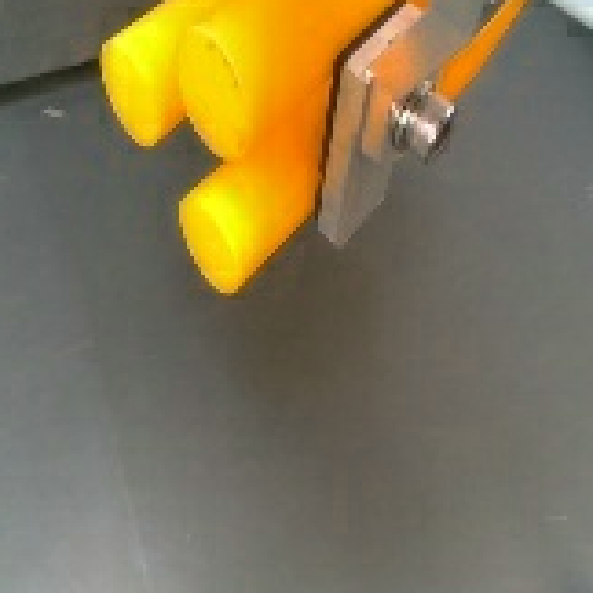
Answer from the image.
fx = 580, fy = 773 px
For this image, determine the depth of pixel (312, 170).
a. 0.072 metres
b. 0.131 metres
b.
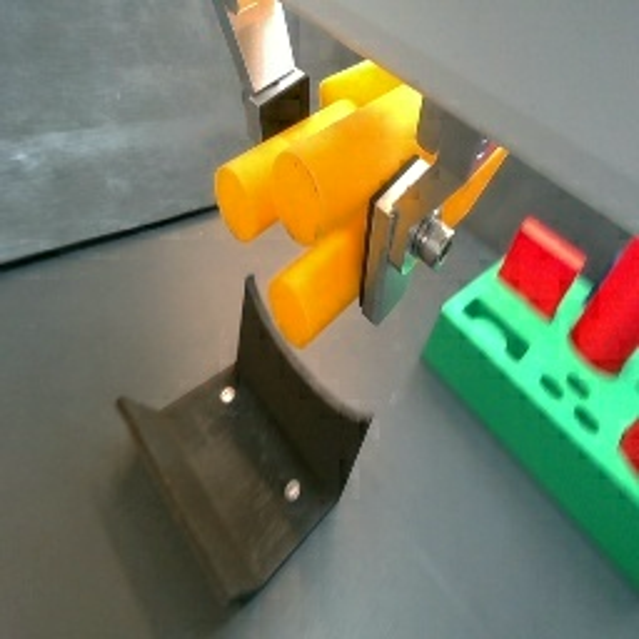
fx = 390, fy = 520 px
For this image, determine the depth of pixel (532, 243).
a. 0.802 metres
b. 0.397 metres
b.
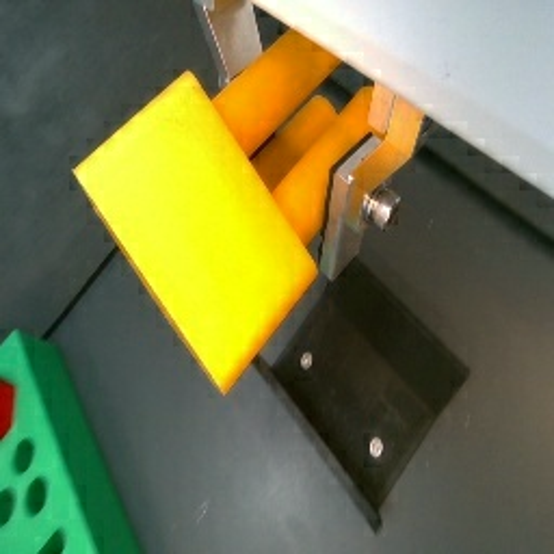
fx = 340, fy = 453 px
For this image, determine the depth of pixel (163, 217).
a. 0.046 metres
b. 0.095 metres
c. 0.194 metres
b.
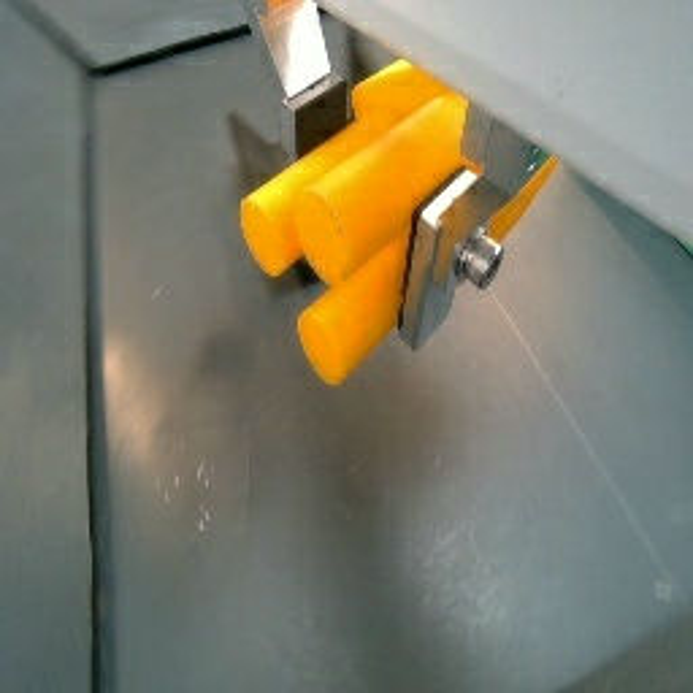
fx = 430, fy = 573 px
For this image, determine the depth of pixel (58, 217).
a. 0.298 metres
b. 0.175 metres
a.
